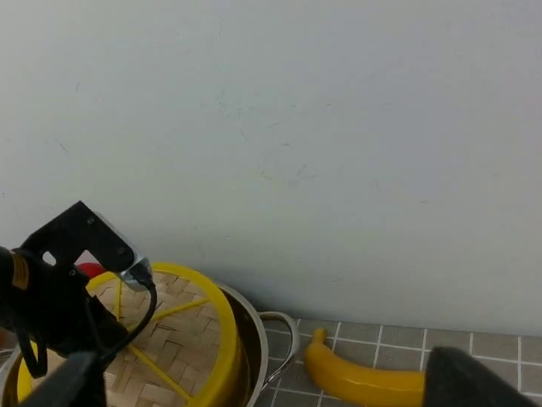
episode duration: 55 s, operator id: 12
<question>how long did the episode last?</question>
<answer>55 s</answer>
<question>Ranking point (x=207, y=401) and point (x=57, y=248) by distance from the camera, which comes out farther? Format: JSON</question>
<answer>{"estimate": "point (x=207, y=401)"}</answer>
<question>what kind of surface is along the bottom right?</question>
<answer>grey tiles with light grout lines</answer>
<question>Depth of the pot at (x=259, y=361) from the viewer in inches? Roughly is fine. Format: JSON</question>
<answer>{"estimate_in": 27}</answer>
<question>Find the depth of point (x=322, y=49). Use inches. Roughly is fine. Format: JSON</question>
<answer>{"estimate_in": 23}</answer>
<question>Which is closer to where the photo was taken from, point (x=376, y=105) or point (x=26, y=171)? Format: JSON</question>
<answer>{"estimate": "point (x=376, y=105)"}</answer>
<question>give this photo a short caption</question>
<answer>kitchenware by a plain wall</answer>
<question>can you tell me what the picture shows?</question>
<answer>a yellow-rimmed woven basket leans by a metal pot with a looped handle, next to a yellow banana-shaped object on grey tiles, with a black device at the left and a pale wall behind.</answer>
